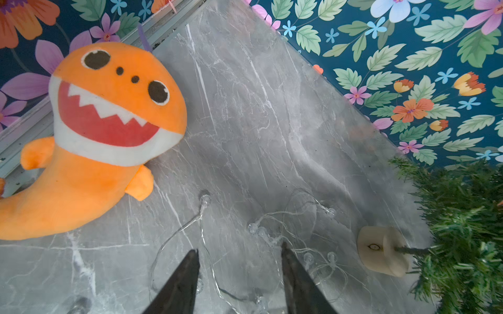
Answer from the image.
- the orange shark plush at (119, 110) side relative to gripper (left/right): Left
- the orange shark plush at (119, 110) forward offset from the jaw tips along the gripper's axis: 0.095 metres
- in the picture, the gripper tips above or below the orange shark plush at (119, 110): Below
